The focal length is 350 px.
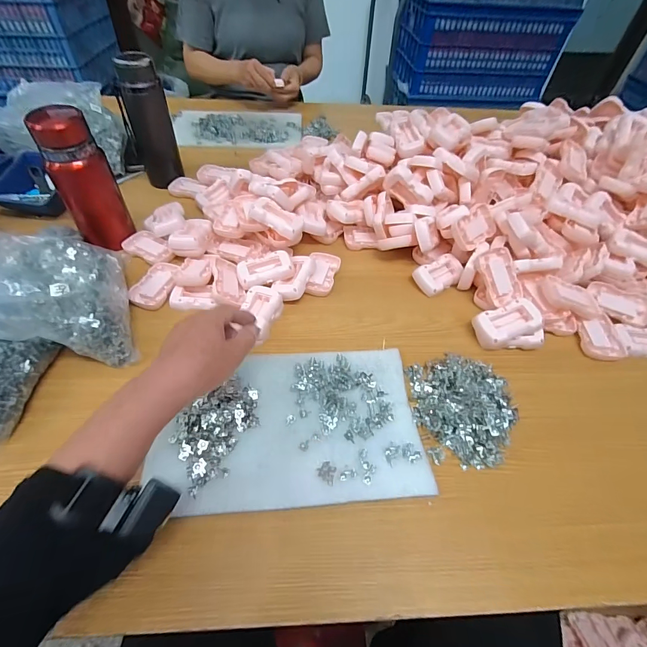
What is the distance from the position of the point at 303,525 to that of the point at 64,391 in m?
0.35

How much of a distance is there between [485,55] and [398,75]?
0.52 metres

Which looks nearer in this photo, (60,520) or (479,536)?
(60,520)

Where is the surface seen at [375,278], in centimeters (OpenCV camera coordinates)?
(8.7, -7.5, 59.4)

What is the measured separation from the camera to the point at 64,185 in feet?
1.73

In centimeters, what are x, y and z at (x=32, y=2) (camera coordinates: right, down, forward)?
(-147.6, -163.0, 175.5)

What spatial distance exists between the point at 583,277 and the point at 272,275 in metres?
0.49

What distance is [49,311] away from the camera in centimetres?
45.4

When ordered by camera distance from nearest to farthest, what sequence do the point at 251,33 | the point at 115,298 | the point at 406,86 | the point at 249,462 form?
the point at 249,462
the point at 115,298
the point at 251,33
the point at 406,86

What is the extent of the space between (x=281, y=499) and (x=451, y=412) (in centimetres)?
22.2

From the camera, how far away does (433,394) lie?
455 mm

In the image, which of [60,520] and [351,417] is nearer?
[60,520]

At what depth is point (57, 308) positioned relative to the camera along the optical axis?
460mm

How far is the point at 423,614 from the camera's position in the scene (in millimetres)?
320

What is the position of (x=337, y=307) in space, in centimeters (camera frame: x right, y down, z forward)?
(2.2, -2.5, 55.3)

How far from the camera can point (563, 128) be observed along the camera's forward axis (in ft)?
2.27

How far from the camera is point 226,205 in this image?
0.64m

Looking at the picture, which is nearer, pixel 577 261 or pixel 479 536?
pixel 479 536

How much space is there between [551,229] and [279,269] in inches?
18.82

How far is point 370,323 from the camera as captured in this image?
54.0 cm

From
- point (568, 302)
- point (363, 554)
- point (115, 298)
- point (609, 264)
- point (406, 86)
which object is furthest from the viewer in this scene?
point (406, 86)

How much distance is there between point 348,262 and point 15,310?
462 millimetres

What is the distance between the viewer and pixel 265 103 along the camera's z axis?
111.5 cm
